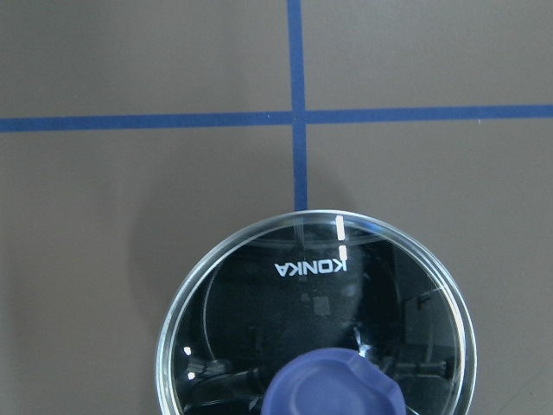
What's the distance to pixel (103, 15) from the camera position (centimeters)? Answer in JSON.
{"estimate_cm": 27.7}

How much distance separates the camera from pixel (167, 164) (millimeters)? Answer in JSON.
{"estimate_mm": 285}

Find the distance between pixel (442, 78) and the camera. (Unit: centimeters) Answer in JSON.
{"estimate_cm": 29.0}

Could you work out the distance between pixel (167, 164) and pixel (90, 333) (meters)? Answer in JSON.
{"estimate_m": 0.135}

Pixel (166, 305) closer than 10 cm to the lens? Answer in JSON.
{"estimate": false}

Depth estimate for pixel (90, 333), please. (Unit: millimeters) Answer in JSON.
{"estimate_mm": 291}

